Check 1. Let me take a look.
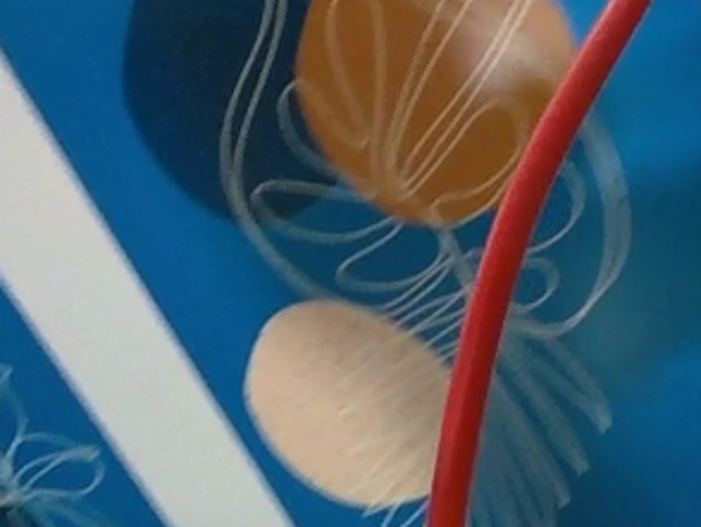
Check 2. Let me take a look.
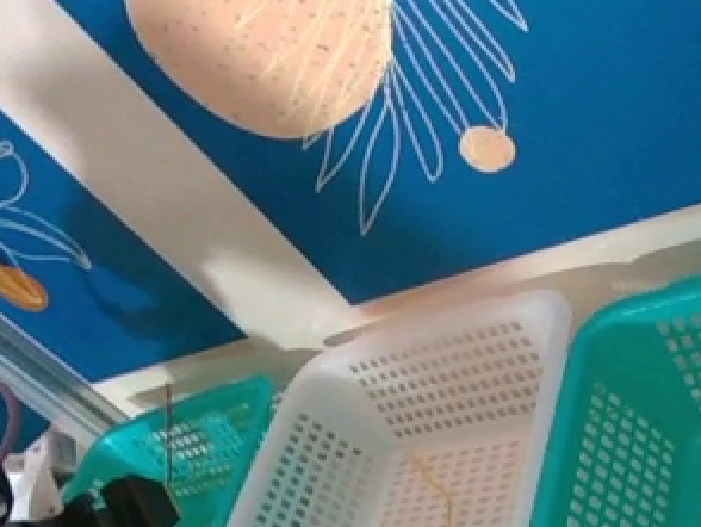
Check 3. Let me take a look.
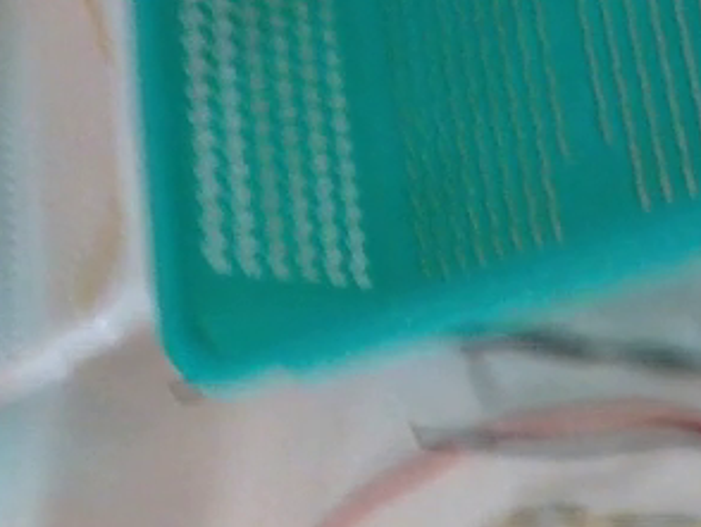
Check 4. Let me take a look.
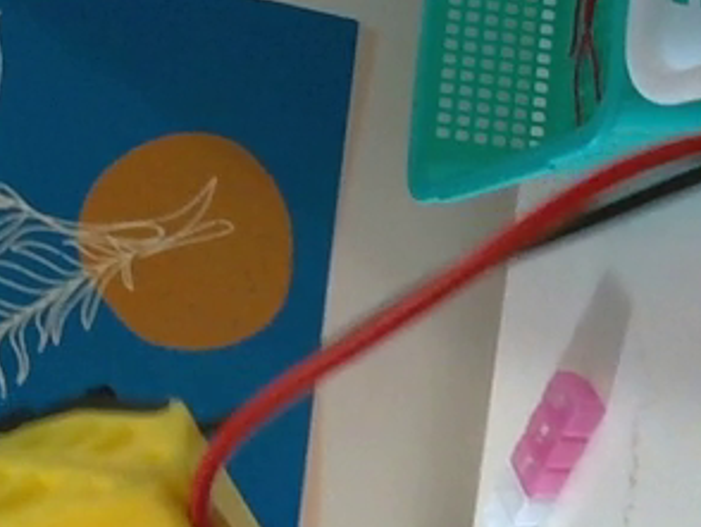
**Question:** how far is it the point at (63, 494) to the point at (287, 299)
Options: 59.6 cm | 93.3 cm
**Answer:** 59.6 cm

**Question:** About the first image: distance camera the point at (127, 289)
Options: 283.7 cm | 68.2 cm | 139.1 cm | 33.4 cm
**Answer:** 68.2 cm

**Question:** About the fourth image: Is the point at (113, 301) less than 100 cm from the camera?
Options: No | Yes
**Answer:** Yes

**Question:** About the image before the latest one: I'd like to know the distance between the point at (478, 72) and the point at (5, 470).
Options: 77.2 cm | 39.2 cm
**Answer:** 39.2 cm

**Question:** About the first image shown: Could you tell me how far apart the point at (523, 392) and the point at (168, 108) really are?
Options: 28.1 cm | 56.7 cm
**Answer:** 28.1 cm

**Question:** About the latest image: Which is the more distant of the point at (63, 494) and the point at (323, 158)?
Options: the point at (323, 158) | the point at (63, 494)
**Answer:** the point at (323, 158)

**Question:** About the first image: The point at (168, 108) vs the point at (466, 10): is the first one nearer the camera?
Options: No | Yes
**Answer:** No

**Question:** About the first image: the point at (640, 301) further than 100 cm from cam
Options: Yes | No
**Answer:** No

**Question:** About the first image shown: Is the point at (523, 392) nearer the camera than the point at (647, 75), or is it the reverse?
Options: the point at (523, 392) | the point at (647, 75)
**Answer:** the point at (647, 75)

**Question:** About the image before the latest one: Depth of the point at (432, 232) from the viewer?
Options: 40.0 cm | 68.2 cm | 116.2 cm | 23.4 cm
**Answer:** 40.0 cm

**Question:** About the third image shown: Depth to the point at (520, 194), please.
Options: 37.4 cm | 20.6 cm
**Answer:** 37.4 cm

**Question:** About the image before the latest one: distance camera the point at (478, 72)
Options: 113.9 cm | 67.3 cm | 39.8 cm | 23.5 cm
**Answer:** 39.8 cm

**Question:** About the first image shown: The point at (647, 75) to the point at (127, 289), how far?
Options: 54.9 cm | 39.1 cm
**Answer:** 39.1 cm

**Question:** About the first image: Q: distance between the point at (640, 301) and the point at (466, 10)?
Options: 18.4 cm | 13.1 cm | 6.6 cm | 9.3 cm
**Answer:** 18.4 cm

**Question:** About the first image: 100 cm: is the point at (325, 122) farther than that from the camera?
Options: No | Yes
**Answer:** No

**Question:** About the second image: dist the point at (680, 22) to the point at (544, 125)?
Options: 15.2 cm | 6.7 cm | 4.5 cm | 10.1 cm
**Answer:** 10.1 cm

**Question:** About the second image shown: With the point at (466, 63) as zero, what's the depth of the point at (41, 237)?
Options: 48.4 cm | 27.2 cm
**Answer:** 27.2 cm

